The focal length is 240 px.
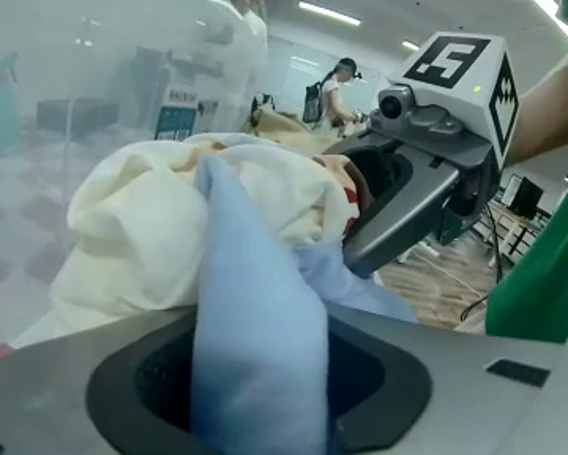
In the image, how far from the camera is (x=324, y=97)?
86.93 inches

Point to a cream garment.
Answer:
(134,231)

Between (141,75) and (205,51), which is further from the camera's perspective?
(205,51)

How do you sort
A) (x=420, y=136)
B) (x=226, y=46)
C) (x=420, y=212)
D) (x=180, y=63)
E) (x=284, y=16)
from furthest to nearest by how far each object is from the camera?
(x=284, y=16), (x=226, y=46), (x=180, y=63), (x=420, y=136), (x=420, y=212)

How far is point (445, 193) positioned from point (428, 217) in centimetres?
1.8

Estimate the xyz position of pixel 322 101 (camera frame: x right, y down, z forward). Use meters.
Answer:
(0.426, -1.267, 2.233)

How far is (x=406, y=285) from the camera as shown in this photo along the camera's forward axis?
6.447 ft

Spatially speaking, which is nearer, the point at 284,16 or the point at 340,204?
the point at 340,204

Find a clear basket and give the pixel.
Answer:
(8,48)

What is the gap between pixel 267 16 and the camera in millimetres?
4137

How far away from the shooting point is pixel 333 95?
2.146m

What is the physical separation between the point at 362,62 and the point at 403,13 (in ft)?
4.645

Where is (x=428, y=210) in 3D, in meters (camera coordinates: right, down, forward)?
(0.088, -0.008, 0.138)

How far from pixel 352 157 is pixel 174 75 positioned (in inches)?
7.81

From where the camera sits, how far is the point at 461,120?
0.456 ft

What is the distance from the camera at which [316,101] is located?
2305 millimetres

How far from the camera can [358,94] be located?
4.950 metres

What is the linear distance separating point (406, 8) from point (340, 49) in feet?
5.579

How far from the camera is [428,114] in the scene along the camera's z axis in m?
0.153
